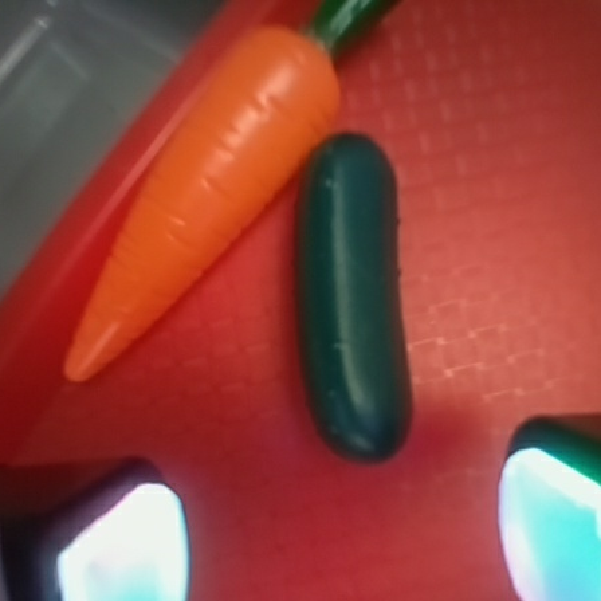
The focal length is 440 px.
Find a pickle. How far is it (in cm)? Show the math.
Pixel: (352, 299)
Edges: (339, 134), (361, 459)
Apparent size = sqrt((361 - 339)^2 + (459 - 134)^2) = 326 px
Actual size: about 7.1 cm
Depth = focal length * actual size / apparent size = 440 * 7.1 / 326 = 9.6 cm
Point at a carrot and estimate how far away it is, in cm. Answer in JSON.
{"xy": [204, 197], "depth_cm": 9.6}
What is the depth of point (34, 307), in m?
0.10
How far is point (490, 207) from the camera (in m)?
0.12
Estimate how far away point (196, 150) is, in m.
0.10
